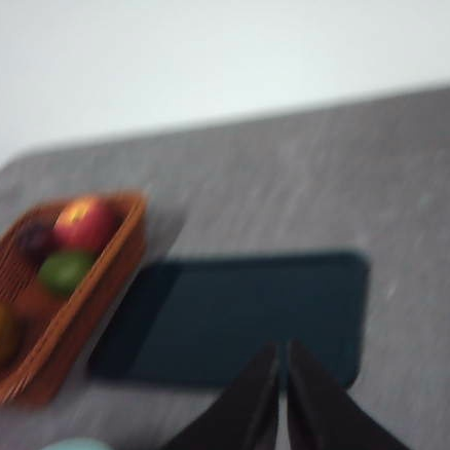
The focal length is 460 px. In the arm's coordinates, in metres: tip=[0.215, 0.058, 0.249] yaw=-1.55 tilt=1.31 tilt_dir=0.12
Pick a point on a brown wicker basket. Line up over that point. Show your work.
Brown wicker basket: pixel (61, 324)
Where the gripper would land: below the picture
Gap right in the picture ≈ -0.264 m
Gap up in the picture ≈ 0.217 m
Picture right, in the arm's axes = (cos(yaw), sin(yaw)) = (cos(-1.55), sin(-1.55)) = (0.021, -1.000)
Picture up, in the arm's axes = (-sin(yaw), cos(yaw)) = (1.000, 0.021)
Move = gap right * picture right + gap up * picture up = -0.264 * (0.021, -1.000) + 0.217 * (1.000, 0.021) = (0.211, 0.269) m
Target = tip + move = (0.215, 0.058) + (0.211, 0.269) = (0.426, 0.327) m
Distance to move = sqrt(0.211^2 + 0.269^2) = 0.342 m
Lined up before the move (within 0.02 m)? 0.342 >= 0.02, so no
